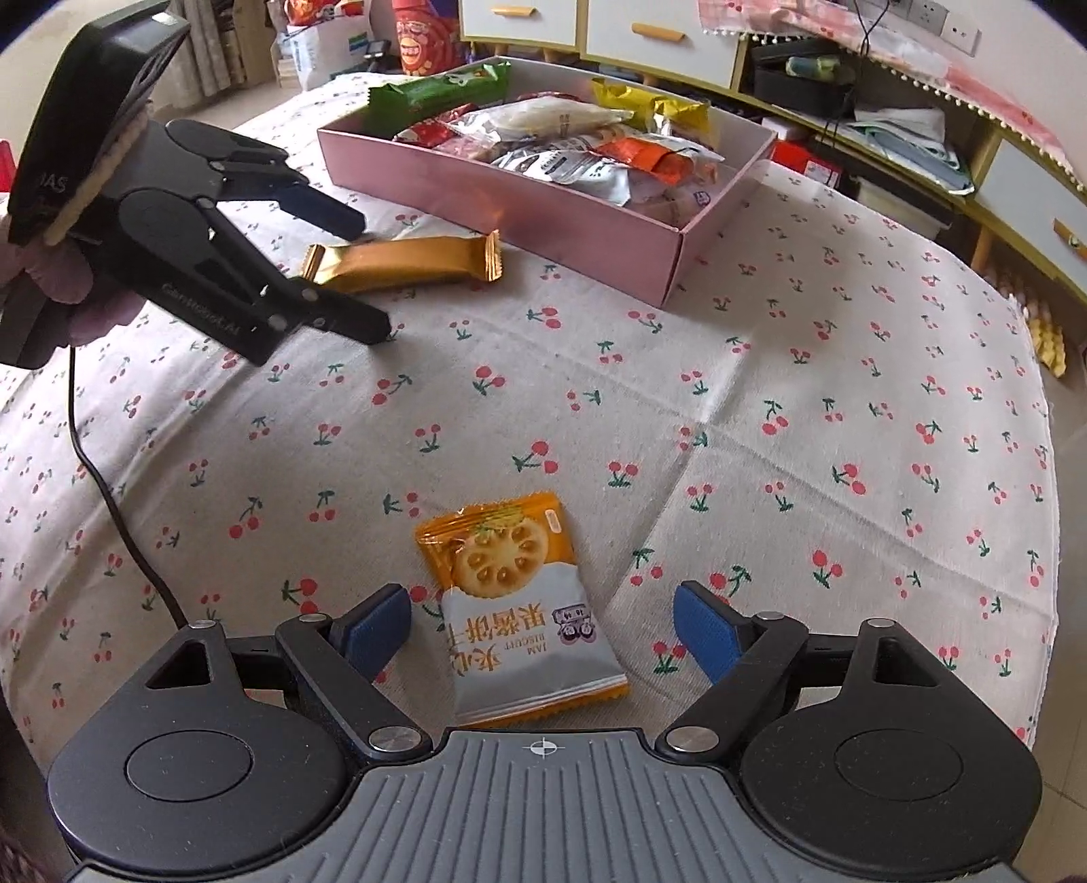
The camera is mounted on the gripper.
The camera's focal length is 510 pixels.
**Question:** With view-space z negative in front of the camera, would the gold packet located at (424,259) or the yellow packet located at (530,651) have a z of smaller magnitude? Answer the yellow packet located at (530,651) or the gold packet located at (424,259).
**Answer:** the yellow packet

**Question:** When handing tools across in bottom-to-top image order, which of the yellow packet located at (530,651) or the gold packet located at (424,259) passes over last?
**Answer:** the gold packet

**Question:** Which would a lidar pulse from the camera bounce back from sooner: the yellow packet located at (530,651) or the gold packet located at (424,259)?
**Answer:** the yellow packet

